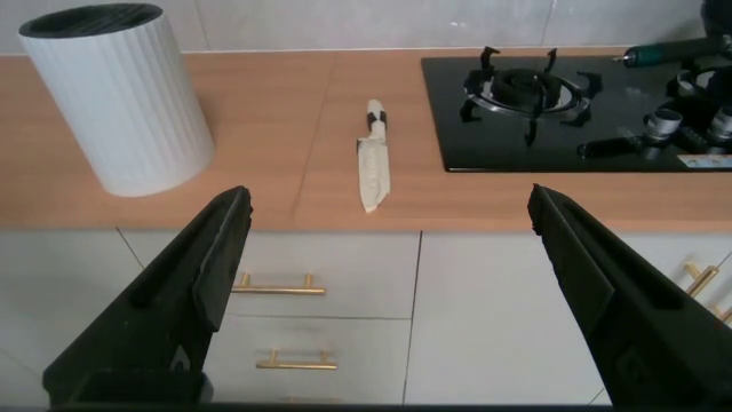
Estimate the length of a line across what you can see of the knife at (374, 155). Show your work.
Actual size ≈ 4.0 cm
Opposite edges: (358, 156), (387, 155)
Size in pixels = √((387 − 358)² + (156 − 155)²) = 29 px
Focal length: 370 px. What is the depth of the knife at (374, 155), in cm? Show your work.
Depth = focal length × actual size ÷ size in pixels = 370 × 4.0 ÷ 29 = 51.0 cm
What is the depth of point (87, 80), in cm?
37.9
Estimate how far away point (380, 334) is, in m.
0.664
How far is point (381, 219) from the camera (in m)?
0.442
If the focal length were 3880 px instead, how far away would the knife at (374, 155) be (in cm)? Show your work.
Depth = focal length × actual size ÷ size in pixels = 3880 × 4.0 ÷ 29 = 535.2 cm
